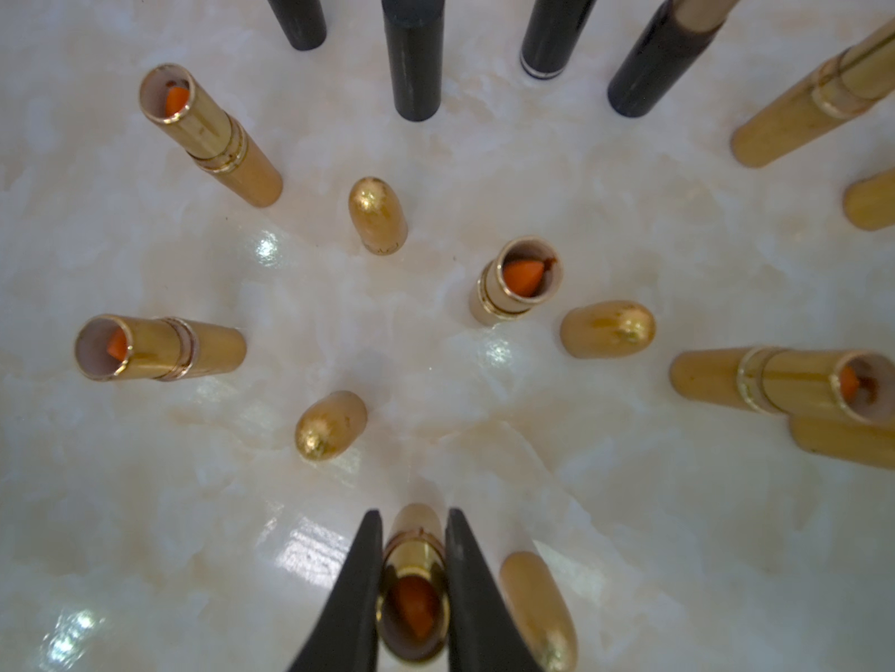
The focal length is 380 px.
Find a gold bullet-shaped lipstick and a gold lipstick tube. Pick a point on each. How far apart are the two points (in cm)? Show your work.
Gold bullet-shaped lipstick: pixel (375, 206), depth ≈ 12.0 cm
Gold lipstick tube: pixel (214, 138), depth ≈ 11.5 cm
Difference across the image ≈ 5.2 cm
Depth difference = 12.0 - 11.5 = 0.5 cm
Total distance = sqrt(difference across the image^2 + depth difference^2) = sqrt(5.2^2 + 0.5^2) = 5.2 cm
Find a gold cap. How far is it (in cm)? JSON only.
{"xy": [542, 619], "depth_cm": 11.1}
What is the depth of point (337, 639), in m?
0.060
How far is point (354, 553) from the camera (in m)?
0.080
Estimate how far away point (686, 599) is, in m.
0.138
